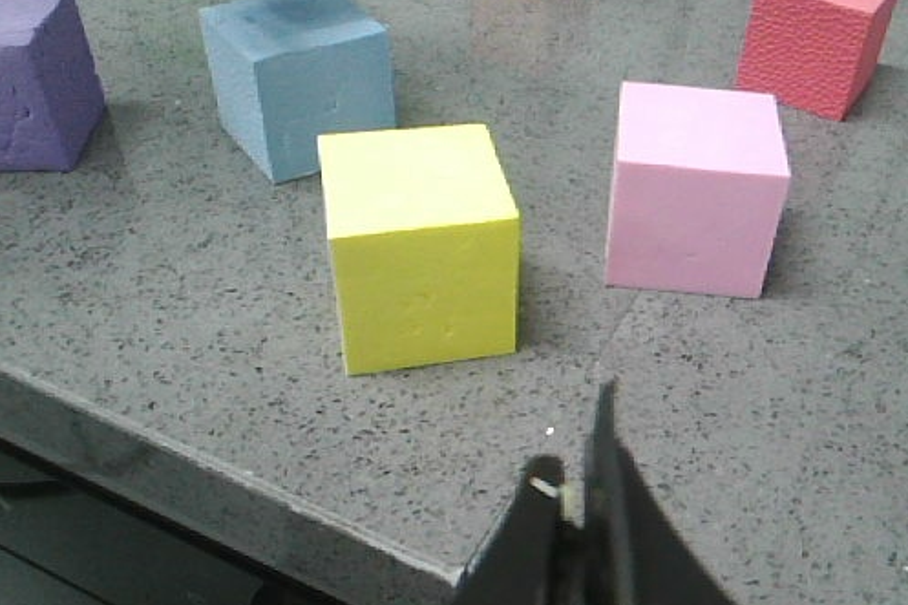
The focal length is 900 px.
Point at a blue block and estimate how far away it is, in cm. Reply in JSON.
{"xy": [300, 63], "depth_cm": 37.2}
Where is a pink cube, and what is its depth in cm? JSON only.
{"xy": [702, 167], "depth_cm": 32.2}
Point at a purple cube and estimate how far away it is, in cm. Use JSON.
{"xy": [44, 94], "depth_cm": 37.4}
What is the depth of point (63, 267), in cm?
34.9
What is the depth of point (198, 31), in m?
0.505
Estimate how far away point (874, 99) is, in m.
0.496
